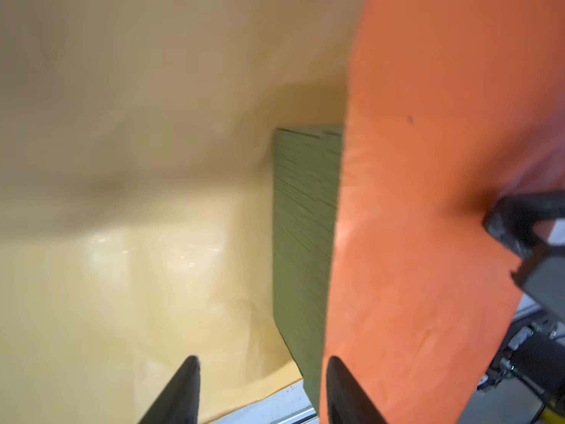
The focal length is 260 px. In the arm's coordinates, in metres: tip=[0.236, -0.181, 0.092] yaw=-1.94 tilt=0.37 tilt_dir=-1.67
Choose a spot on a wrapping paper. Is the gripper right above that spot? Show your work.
Wrapping paper: pixel (92, 118)
Spot straight below the gripper: (223, 268)
Gap right in the image ~ -0.052 m
Gap up in the image ~ 0.083 m
Image right, in the arm's axes = (cos(yaw), sin(yaw)) = (cos(-1.94), sin(-1.94)) = (-0.361, -0.933)
Image up, in the arm's axes = (-sin(yaw), cos(yaw)) = (0.933, -0.361)
Move = gap right * image right + gap up * image up = -0.052 * (-0.361, -0.933) + 0.083 * (0.933, -0.361) = (0.096, 0.019) m
Target = tip + move = (0.236, -0.181) + (0.096, 0.019) = (0.332, -0.162) m
Distance to move = sqrt(0.096**2 + 0.019**2) = 0.098 m
Lined up (within 0.02 m)? 0.098 >= 0.02, so no
